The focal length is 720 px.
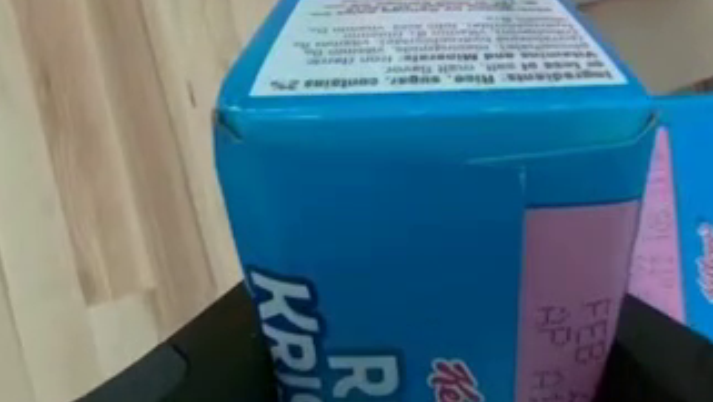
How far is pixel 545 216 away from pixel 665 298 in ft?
0.356

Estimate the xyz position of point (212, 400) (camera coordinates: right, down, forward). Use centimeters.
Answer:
(-1.3, 1.8, 6.5)

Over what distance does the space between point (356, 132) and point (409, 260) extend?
1.4 centimetres

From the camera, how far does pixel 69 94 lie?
43.7 centimetres

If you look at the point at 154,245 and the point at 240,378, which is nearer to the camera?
the point at 240,378

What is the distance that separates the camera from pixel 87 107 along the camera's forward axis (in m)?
0.437

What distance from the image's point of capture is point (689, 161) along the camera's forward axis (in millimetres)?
161

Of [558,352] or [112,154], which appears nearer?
[558,352]

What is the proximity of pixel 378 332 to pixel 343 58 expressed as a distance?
2.8 cm

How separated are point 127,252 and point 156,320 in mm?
45

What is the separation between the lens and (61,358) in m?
0.435

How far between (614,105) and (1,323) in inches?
17.76

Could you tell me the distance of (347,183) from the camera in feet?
0.213

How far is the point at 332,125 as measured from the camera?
0.063 metres

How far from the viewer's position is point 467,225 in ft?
0.218

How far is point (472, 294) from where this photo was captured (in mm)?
70

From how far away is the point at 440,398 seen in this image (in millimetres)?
77

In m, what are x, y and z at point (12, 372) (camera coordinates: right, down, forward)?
(-0.210, 0.104, 0.435)

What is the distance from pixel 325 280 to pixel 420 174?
0.015 metres

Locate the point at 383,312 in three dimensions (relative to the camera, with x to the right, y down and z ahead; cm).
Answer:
(0.3, 1.1, 7.2)

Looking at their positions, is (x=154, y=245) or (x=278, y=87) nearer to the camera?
(x=278, y=87)
